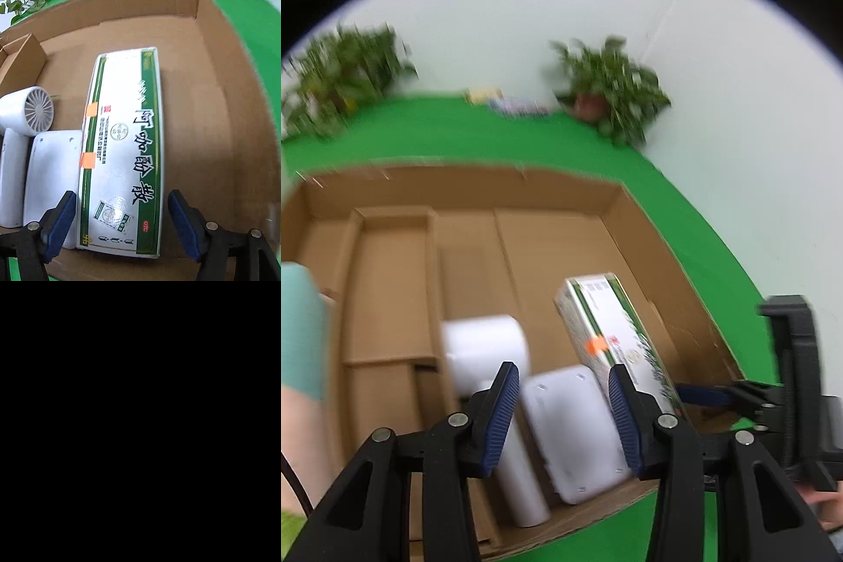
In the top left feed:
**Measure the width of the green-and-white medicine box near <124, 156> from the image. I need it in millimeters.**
Best guess: 63 mm.

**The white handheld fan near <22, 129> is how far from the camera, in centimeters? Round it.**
13 cm, roughly.

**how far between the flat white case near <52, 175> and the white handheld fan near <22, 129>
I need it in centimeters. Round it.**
Looks like 5 cm.

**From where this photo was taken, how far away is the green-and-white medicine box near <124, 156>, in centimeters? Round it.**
Somewhere near 12 cm.

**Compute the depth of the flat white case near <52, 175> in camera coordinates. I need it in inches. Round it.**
Somewhere near 5 in.

